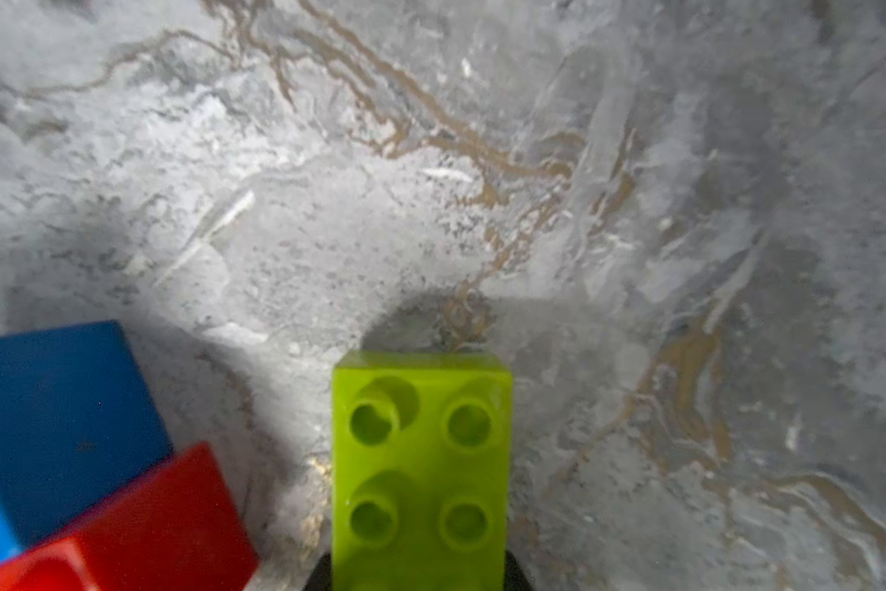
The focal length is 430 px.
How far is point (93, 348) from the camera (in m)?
0.089
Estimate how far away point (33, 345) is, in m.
0.076
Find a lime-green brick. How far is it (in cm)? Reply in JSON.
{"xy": [422, 418], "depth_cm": 7.3}
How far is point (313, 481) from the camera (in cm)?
10.1
